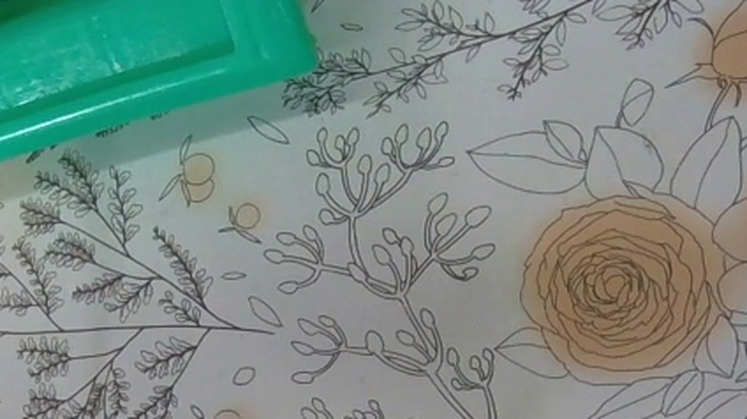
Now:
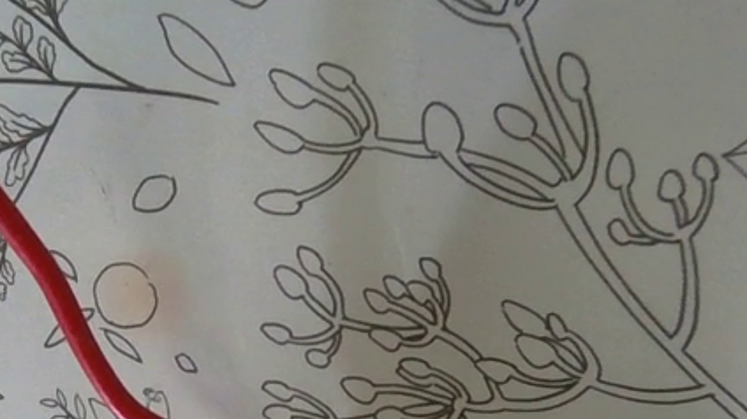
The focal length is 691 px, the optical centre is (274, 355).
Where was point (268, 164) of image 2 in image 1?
[297, 360]
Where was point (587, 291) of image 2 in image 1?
[446, 412]
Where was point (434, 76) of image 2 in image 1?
[369, 320]
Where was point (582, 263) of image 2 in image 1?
[441, 399]
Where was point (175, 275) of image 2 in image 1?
[253, 415]
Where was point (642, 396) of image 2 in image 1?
out of view
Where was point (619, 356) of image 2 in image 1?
out of view
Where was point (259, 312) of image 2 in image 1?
out of view
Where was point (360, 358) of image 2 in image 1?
out of view
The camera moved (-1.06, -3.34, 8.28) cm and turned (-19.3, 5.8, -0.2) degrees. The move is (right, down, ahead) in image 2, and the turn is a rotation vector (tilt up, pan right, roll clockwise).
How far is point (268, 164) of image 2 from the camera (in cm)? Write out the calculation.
Match in image 1: (297, 360)
Lens distortion: small
Without the rotation = (297, 360) rotated by (19.3, -5.8, 0.2) degrees = (226, 118)
Shift in y = 118 - 164 = -46 px
Pixels from centre = 118 - 355 = -237 px
Depth = (focal length * move down - pixels from centre * move ahead) / shift = (691 * (-3.34) - (-237) * 8.28) / (-46) = (-2307.94 - (-1962.36)) / (-46) = -345.58 / (-46) = 7.5 cm
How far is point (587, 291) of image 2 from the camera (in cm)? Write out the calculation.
Match in image 1: (446, 412)
Lens distortion: small
Without the rotation = (446, 412) rotated by (19.3, -5.8, 0.2) degrees = (377, 177)
Shift in x = 377 - 587 = -210 px
Pixels from centre = 377 - 274 = 103 px
Depth = (focal length * move right - pixels from centre * move ahead) / shift = (691 * (-1.06) - 103 * 8.28) / (-210) = (-732.46 - 852.84) / (-210) = -1585.3 / (-210) = 7.5 cm
